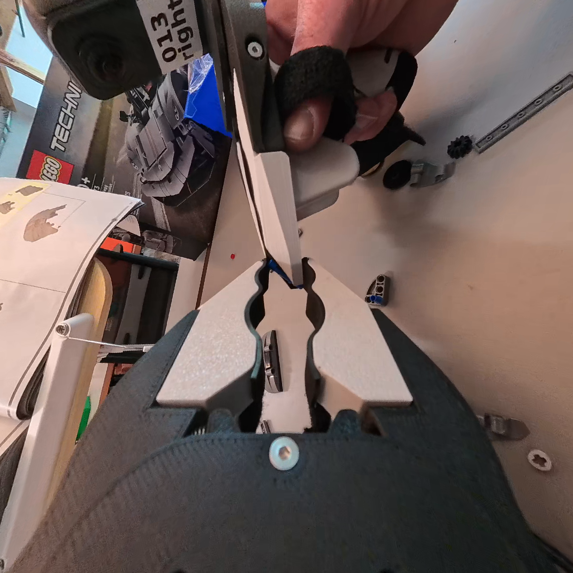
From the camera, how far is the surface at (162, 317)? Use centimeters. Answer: 122
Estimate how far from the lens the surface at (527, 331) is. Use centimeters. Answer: 12
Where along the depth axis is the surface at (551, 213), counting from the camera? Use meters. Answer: 0.13
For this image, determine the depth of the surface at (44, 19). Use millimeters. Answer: 106
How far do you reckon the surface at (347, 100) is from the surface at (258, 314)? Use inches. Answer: 4
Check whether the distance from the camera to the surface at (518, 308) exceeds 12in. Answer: No.
